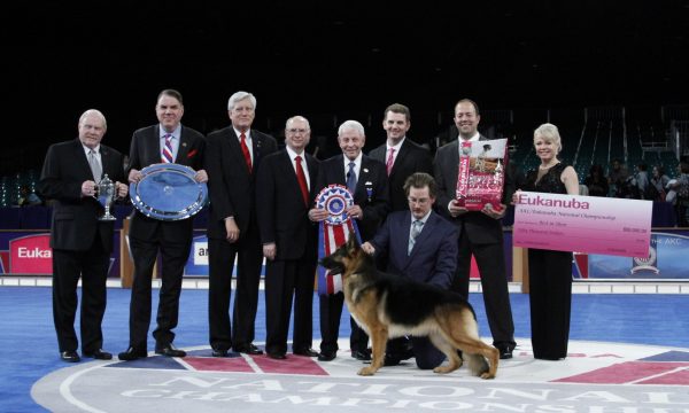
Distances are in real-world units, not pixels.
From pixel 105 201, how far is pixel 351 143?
180cm

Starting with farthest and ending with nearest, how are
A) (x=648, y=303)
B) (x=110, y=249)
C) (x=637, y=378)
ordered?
1. (x=648, y=303)
2. (x=110, y=249)
3. (x=637, y=378)

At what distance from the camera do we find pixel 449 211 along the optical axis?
6.46 m

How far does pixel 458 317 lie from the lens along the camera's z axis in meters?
5.59

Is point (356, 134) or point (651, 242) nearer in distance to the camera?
point (356, 134)

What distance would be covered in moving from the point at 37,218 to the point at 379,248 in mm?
10865

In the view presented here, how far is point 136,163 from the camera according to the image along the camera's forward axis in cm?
647

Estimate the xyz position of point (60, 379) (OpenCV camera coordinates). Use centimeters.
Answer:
(-179, 109, 561)

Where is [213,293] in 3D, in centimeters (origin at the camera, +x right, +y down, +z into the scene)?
(-97, 64, 657)

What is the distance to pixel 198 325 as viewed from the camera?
28.6 feet

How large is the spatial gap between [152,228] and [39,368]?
1.22 m

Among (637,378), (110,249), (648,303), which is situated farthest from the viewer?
(648,303)

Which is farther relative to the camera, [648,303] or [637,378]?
[648,303]

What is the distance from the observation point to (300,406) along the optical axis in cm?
470

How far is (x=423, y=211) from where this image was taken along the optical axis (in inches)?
237

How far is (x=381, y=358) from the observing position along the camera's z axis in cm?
574

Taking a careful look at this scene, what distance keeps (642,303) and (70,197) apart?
23.3 ft

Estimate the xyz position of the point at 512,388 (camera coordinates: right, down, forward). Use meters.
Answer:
(0.99, 1.07, 5.24)

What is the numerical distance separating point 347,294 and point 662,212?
856cm

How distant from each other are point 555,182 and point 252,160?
2220 mm

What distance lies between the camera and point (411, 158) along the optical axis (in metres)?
6.48

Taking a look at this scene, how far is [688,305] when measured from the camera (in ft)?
33.8

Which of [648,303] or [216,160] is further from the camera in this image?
[648,303]
